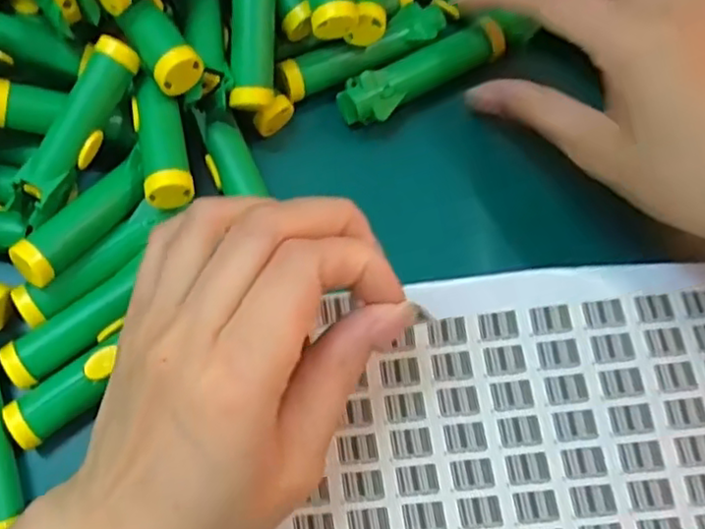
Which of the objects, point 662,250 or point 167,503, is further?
point 662,250

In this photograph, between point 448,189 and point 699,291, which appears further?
point 448,189

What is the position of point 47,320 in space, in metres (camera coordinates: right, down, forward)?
(-0.123, 0.023, 0.252)

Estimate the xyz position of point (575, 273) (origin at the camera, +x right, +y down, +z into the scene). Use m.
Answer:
(0.084, 0.003, 0.282)

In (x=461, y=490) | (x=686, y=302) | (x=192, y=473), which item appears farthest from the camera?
(x=686, y=302)

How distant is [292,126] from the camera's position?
12.13 inches

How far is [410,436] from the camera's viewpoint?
26.1 centimetres

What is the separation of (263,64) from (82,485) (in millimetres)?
180

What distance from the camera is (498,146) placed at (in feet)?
1.051

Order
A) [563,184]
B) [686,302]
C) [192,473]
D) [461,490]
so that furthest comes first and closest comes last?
[563,184]
[686,302]
[461,490]
[192,473]

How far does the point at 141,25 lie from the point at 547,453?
0.741 feet

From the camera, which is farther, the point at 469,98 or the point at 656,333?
the point at 469,98

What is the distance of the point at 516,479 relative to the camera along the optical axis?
0.262 metres

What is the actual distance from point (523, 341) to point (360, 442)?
7.3 cm

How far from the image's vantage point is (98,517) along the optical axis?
199 millimetres

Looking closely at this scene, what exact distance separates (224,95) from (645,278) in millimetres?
181

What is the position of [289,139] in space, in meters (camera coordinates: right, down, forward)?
(-0.030, -0.059, 0.309)

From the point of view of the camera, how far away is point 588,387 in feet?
0.891

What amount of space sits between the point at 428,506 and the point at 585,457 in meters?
0.060

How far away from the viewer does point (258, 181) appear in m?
0.286

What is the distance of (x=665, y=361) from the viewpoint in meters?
0.277

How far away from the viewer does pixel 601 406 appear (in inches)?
10.65
